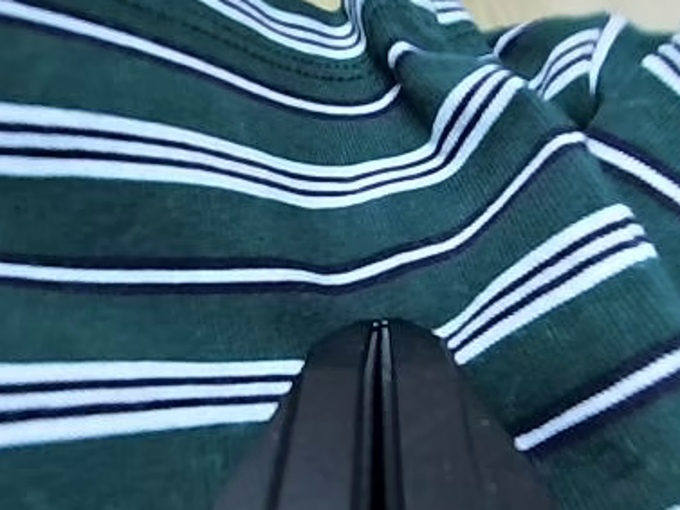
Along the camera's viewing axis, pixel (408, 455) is 6.3 centimetres out.
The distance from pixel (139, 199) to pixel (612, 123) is 9.8 centimetres.
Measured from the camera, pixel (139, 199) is 10.7 centimetres away.
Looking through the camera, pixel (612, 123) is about 11.4 centimetres away.
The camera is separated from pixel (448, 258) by 10.9 centimetres.
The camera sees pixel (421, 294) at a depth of 10.8 centimetres.
